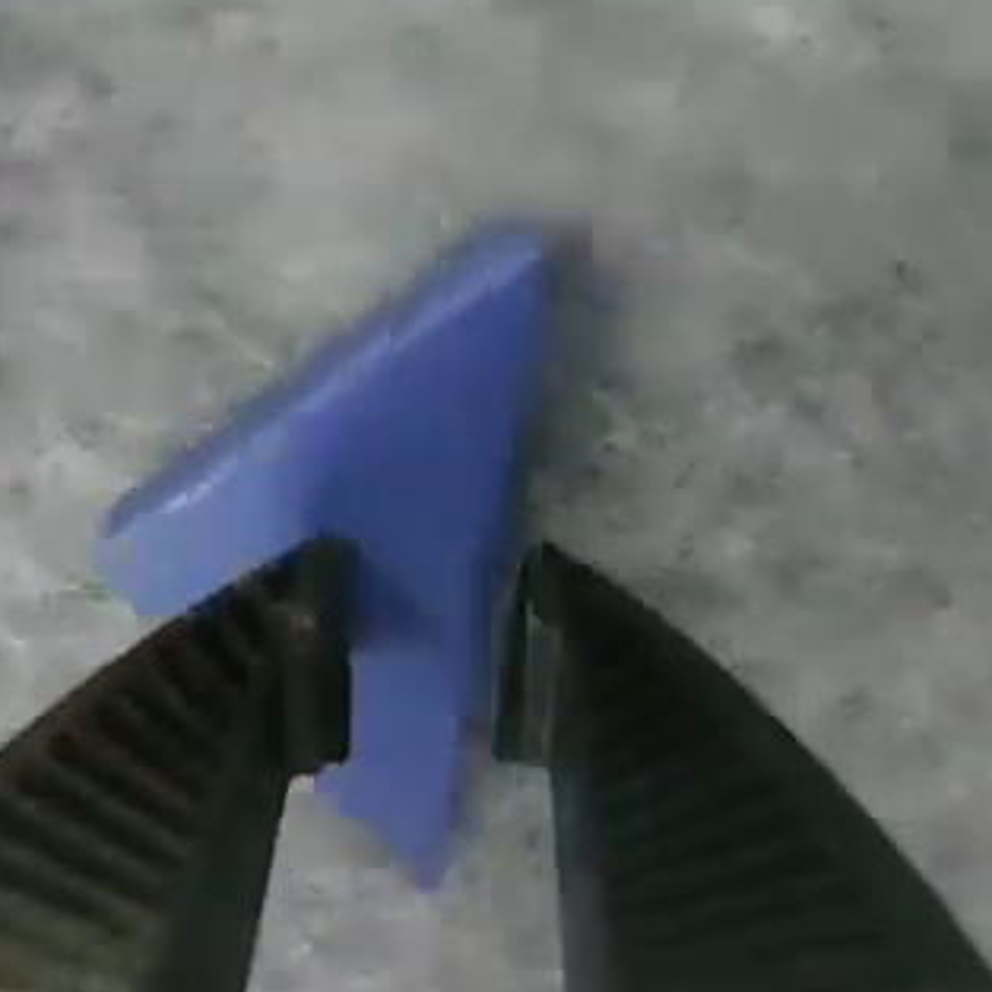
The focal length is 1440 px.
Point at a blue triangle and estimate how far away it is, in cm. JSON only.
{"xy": [388, 448], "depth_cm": 11.6}
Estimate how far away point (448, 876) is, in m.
0.140
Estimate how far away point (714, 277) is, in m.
0.115
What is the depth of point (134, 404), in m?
0.121
